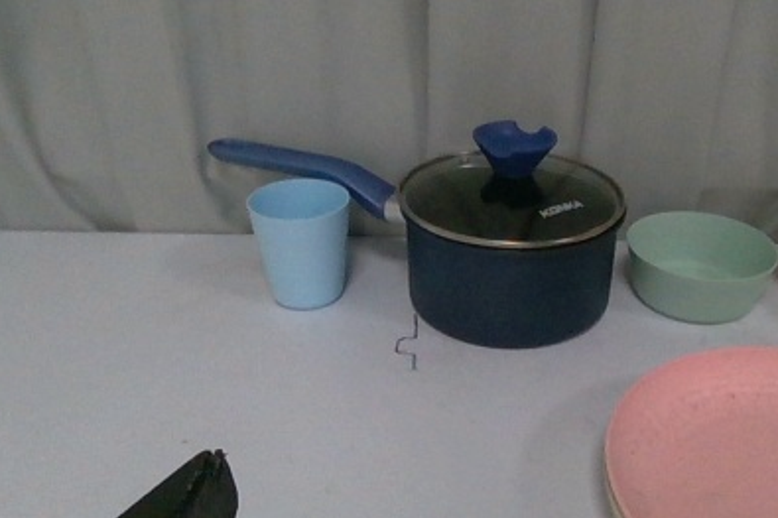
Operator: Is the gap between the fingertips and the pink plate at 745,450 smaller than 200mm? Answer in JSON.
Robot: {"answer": false}
